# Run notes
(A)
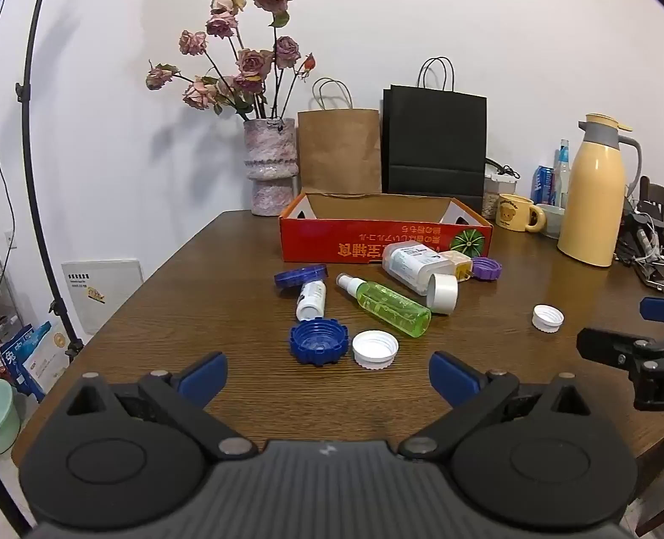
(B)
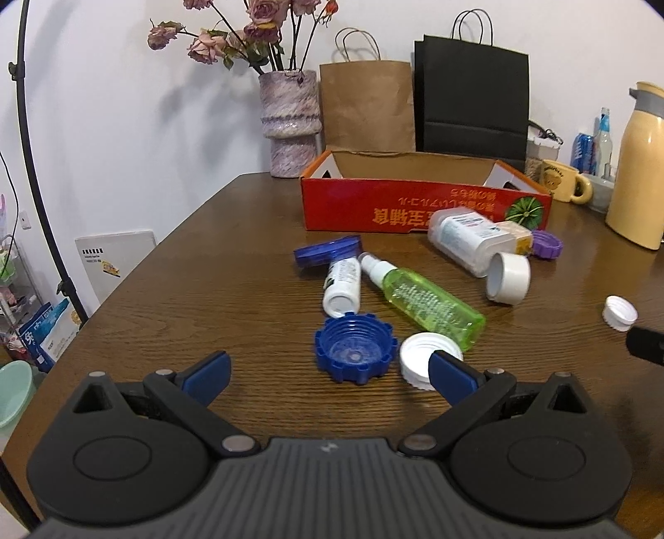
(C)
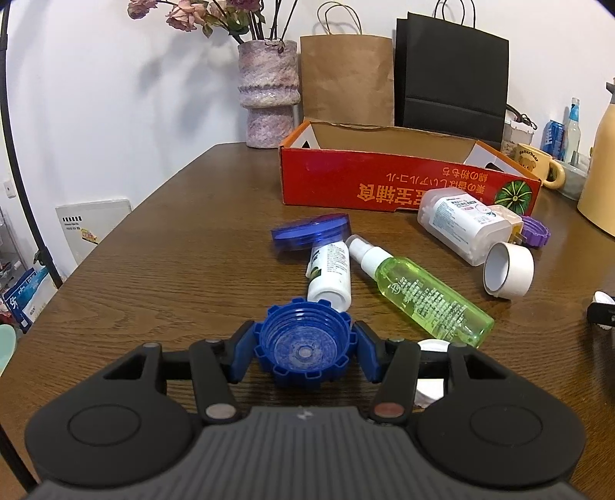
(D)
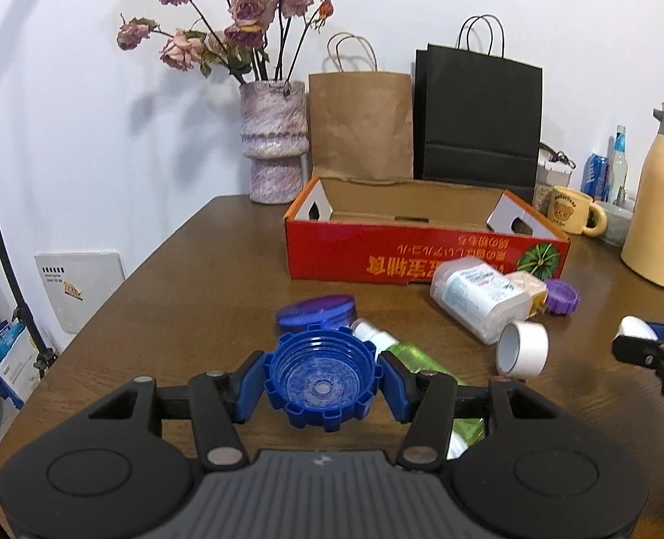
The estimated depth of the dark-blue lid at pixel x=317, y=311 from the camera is 25.4 cm.
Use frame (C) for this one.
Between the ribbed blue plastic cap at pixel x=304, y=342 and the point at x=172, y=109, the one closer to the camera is the ribbed blue plastic cap at pixel x=304, y=342.
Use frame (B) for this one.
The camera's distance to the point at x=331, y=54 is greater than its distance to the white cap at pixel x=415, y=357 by 40.3 cm.
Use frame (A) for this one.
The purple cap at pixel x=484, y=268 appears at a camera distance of 41.6 cm.
